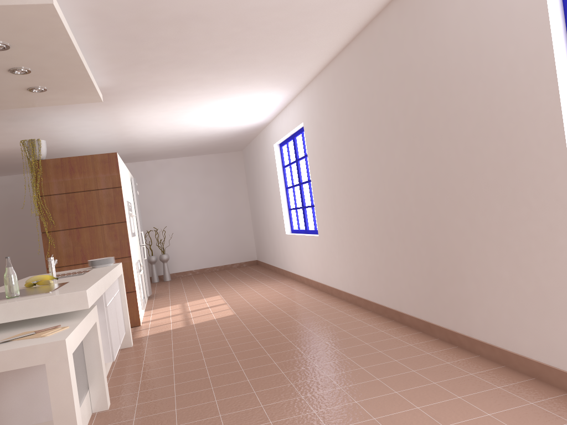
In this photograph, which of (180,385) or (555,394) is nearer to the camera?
(555,394)

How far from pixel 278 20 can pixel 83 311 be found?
8.05 feet

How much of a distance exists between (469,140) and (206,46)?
225 centimetres

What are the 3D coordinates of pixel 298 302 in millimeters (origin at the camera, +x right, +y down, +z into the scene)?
(170, 1048, 5683)

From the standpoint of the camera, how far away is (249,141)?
31.0 feet

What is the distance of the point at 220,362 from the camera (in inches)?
147

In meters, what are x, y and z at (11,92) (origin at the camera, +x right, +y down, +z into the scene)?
(-2.26, -0.99, 4.07)

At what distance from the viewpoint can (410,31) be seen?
3.42 meters

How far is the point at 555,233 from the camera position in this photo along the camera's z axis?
7.83ft

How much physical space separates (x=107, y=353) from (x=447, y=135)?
112 inches

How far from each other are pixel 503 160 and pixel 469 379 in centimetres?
123

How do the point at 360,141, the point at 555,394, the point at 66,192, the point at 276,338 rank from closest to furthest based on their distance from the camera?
the point at 555,394 → the point at 276,338 → the point at 360,141 → the point at 66,192

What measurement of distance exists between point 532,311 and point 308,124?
3.80 metres

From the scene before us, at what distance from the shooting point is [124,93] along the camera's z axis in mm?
5057

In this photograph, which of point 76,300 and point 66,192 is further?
point 66,192

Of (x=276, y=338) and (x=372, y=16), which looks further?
(x=276, y=338)

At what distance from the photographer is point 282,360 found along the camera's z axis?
141 inches

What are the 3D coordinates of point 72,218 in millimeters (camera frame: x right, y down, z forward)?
(-2348, 71, 5457)

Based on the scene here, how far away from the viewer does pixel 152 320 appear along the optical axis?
5.82 m

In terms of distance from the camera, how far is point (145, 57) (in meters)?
4.08

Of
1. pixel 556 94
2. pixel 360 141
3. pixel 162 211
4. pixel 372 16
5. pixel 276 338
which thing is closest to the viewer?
pixel 556 94

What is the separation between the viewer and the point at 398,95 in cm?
370

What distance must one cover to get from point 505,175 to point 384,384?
1.36 metres
